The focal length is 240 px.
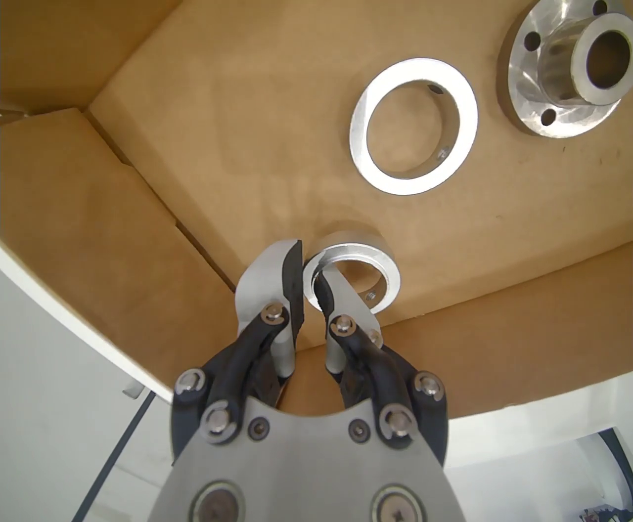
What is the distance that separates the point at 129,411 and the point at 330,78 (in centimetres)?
63.1

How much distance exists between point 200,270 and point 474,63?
0.546ft

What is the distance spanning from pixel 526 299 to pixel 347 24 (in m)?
0.164

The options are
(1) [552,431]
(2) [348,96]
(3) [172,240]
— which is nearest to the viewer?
(2) [348,96]

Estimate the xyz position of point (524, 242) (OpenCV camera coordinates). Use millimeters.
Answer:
(118, -12, 123)

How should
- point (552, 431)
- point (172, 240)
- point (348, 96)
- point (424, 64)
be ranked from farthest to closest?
point (552, 431) → point (172, 240) → point (348, 96) → point (424, 64)

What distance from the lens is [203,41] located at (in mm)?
95

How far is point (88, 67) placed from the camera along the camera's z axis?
0.093 meters

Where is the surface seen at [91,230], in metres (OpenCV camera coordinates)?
(-0.098, -0.015, 0.102)

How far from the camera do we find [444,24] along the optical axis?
8.3 cm

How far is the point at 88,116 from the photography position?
0.114 m

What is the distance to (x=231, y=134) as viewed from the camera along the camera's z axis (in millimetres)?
113

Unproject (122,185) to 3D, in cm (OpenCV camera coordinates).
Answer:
(-9.7, -4.1, 11.8)

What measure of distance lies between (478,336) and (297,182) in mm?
132

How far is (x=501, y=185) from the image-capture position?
11.0 centimetres

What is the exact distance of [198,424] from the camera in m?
0.060

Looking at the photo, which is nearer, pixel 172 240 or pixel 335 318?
pixel 335 318

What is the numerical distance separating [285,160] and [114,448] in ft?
1.928

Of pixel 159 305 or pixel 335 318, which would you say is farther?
pixel 159 305

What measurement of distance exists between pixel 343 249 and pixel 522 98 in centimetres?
9.4

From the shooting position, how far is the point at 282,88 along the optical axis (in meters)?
0.101

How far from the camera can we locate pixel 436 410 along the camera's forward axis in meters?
0.067

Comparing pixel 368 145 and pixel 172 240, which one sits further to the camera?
pixel 172 240
